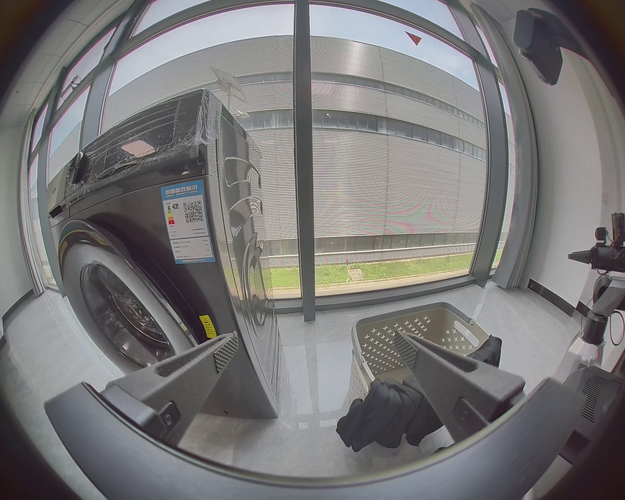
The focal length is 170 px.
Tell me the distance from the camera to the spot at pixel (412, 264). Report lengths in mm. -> 1055 millimeters.
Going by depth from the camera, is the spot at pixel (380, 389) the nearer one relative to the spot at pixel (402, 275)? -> Yes.
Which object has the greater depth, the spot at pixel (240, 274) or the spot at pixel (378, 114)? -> The spot at pixel (378, 114).
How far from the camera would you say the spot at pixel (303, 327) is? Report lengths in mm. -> 859 millimeters.
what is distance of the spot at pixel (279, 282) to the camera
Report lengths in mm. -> 971 millimeters.
